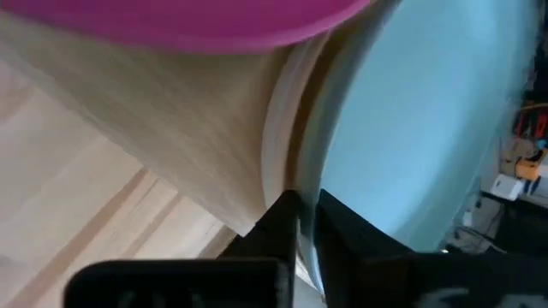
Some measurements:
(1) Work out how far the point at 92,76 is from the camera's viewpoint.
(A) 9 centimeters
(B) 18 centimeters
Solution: A
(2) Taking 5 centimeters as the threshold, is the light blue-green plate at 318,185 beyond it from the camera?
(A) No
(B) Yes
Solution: B
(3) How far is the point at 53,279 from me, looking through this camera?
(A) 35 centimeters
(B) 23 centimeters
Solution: B
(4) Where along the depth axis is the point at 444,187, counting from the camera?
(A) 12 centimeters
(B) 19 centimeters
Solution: B
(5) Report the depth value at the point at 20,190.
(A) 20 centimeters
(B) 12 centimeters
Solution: A
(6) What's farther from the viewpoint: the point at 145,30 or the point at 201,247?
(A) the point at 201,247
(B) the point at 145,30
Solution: A
